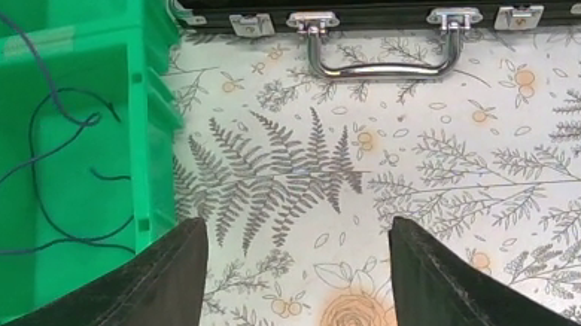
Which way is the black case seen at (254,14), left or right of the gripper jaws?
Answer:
left
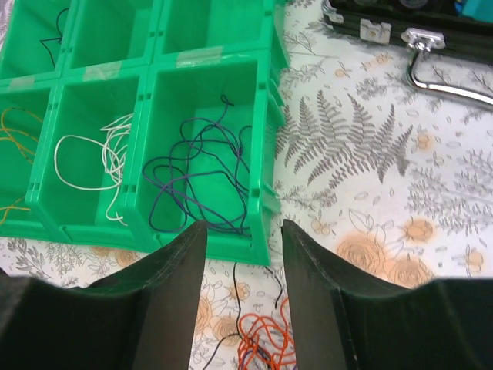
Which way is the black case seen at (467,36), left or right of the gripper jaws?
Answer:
right
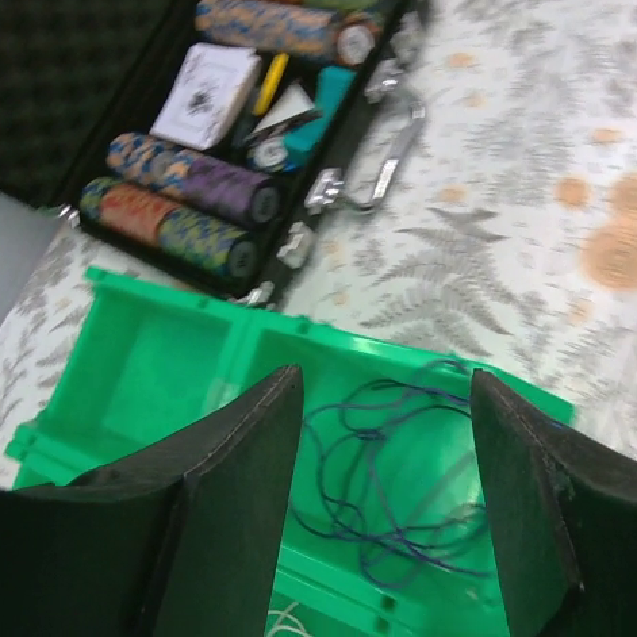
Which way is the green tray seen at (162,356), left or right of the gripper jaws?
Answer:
left
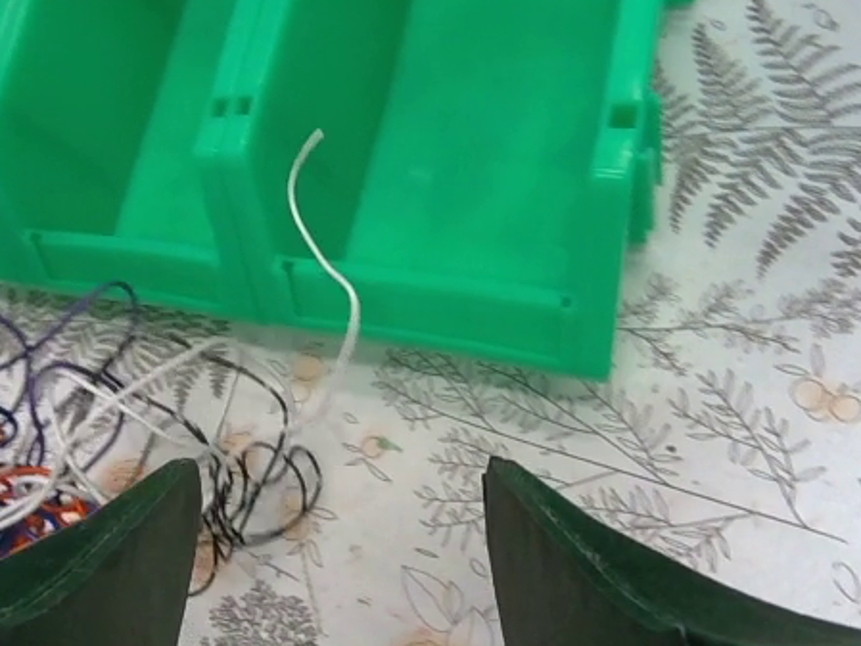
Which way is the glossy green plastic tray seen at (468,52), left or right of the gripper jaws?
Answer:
right
